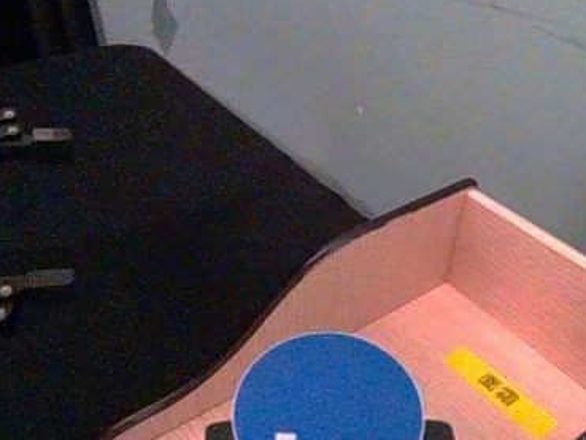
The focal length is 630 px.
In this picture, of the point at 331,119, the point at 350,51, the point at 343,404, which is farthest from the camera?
the point at 331,119

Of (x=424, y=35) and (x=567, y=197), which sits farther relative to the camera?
(x=424, y=35)

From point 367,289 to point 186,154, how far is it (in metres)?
0.335

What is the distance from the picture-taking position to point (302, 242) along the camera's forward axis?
18.28 inches

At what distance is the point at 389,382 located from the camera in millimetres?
152

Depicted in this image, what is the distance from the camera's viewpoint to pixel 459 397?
0.812 feet

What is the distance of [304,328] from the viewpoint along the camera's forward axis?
251 mm

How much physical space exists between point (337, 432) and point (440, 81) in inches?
11.25

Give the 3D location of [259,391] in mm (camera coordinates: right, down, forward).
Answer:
(-8, 42, 153)

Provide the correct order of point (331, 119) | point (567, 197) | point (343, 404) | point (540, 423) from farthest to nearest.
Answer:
1. point (331, 119)
2. point (567, 197)
3. point (540, 423)
4. point (343, 404)

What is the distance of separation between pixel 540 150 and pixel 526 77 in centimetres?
4.0

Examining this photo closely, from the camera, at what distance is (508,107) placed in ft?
1.135

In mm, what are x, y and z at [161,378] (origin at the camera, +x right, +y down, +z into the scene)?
(-76, 92, 359)

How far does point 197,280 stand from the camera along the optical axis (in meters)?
0.429

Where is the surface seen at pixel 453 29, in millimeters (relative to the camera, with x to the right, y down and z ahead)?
(92, -109, 362)

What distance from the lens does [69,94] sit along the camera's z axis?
0.659 meters

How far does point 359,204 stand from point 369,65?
0.115m

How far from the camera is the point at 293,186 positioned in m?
0.523

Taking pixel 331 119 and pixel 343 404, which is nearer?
pixel 343 404

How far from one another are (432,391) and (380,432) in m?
0.114

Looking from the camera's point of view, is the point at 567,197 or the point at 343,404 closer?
the point at 343,404

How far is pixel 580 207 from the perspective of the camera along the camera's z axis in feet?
1.075

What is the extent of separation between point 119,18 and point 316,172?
426 mm
